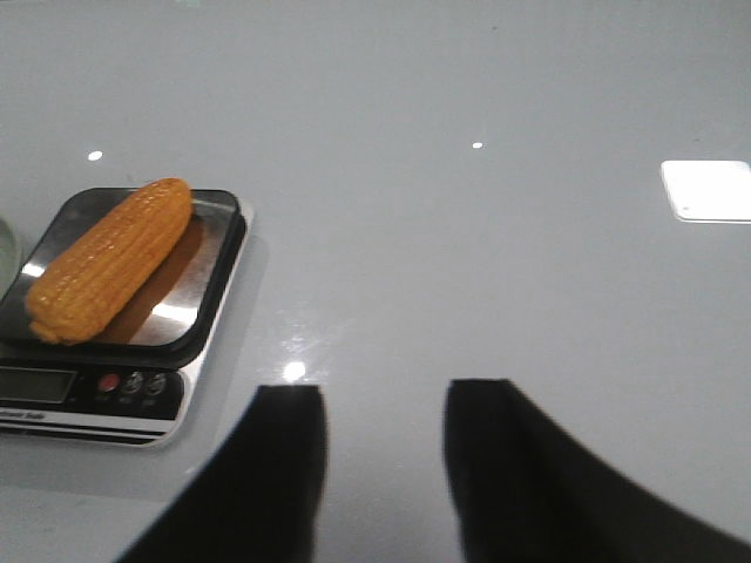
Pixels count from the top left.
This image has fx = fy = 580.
Planning a pinch grasp on the corn at [89, 282]: how wide is it? Give it in centimeters. Answer in JSON.
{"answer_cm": 4.4}
What's the physical length of the corn at [89, 282]? Give it in centimeters. Answer in JSON.
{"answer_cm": 13.0}
Estimate the distance that separates the corn at [89, 282] and the scale at [119, 387]. Give it in centimeters. Answer in JSON.
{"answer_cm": 6.4}
